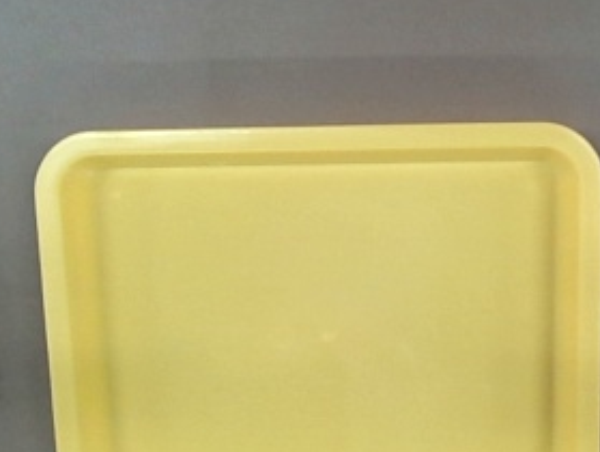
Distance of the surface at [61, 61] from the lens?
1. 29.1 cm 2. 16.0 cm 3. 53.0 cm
3

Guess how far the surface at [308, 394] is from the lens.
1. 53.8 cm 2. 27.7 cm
1

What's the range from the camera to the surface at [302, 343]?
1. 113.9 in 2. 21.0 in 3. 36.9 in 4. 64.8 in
2

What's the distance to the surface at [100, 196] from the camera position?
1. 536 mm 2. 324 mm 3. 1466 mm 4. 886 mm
1

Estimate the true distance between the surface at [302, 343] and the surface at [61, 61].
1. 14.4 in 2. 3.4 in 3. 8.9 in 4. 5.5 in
3

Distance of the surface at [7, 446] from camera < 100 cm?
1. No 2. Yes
2

